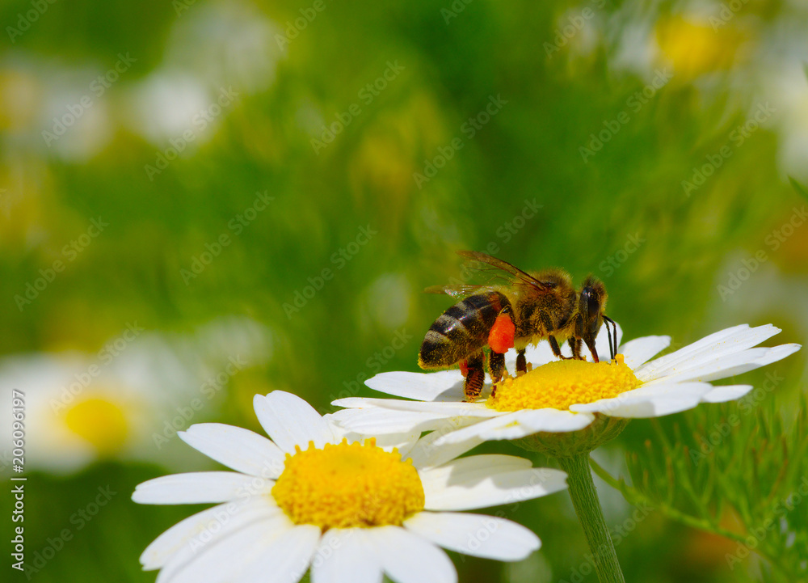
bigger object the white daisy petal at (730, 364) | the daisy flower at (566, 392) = The daisy flower
